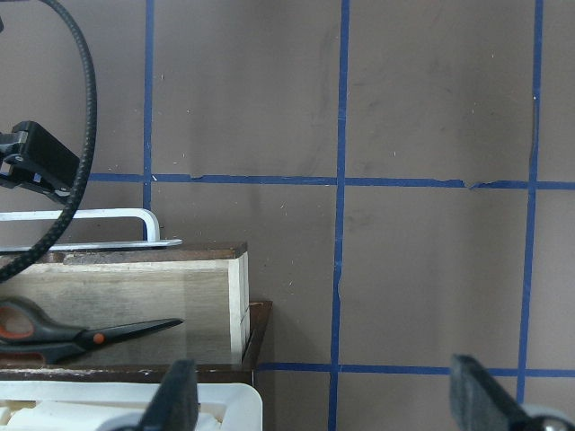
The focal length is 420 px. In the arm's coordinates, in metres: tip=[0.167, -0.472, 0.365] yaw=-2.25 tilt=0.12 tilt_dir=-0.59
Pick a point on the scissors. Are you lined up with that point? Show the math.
Scissors: at (29, 332)
Going straight down, the gripper lands at: (305, 266)
Error right in the image ≈ -0.270 m
Error up in the image ≈ -0.044 m
Image right, in the arm's axes = (cos(yaw), sin(yaw)) = (cos(-2.25), sin(-2.25)) = (-0.628, -0.778)
Image up, in the arm's axes = (-sin(yaw), cos(yaw)) = (0.778, -0.628)
Move = error right · image right + error up · image up = -0.270 · (-0.628, -0.778) + (-0.044) · (0.778, -0.628) = (0.135, 0.238) m
New position = tip + move = (0.167, -0.472) + (0.135, 0.238) = (0.302, -0.234) m
Distance to move = √(0.135² + 0.238²) = 0.274 m
Lined up (within 0.02 m)? 0.274 ≥ 0.02, so no
